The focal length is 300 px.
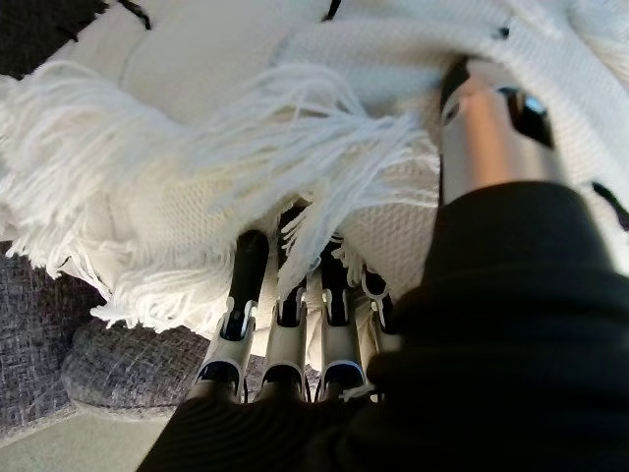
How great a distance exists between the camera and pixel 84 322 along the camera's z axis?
245 millimetres

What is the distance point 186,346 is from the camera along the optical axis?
20.5 centimetres

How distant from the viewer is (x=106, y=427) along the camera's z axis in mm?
539

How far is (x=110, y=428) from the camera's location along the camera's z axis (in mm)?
543

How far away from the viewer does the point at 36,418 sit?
211 mm

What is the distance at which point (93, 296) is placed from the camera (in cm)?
25.4

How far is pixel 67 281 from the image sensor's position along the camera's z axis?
0.242 metres

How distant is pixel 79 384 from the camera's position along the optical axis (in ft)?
0.738
